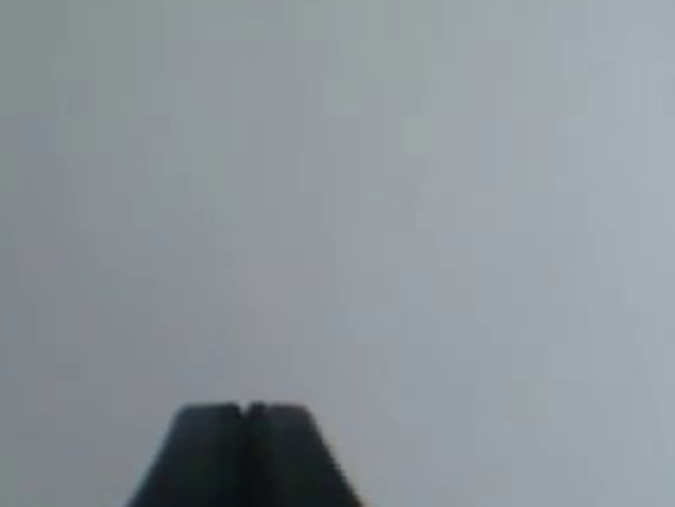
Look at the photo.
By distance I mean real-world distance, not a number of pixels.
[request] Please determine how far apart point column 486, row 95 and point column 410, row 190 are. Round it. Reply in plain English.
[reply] Straight line: 0.04 metres.
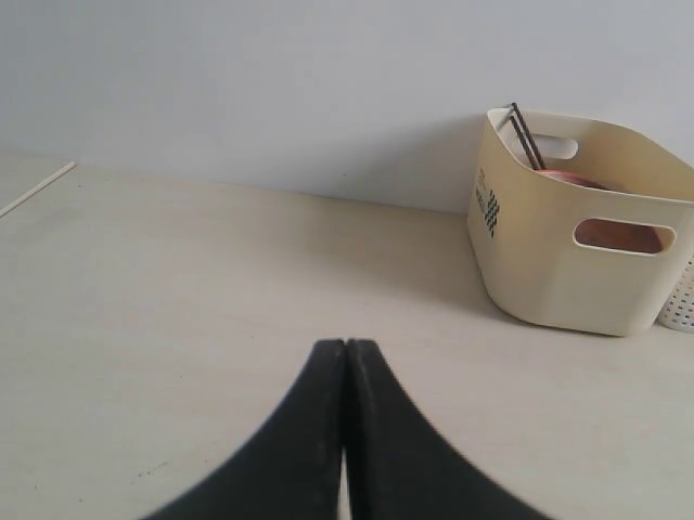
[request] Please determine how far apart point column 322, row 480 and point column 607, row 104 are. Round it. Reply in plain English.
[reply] Straight line: 0.66 metres.
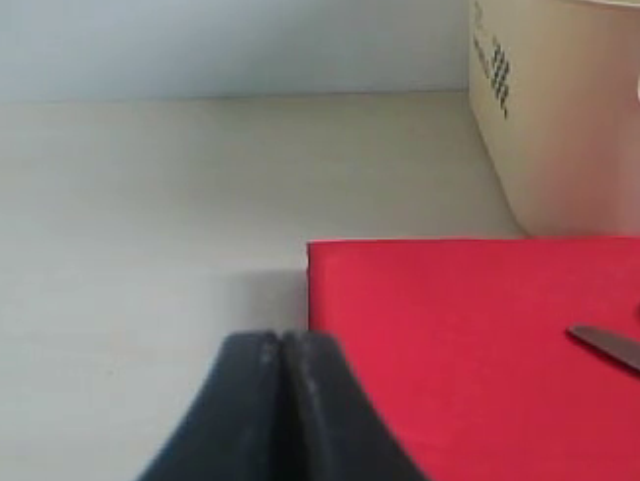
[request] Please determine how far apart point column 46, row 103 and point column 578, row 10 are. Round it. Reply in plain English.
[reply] Straight line: 0.40 metres.
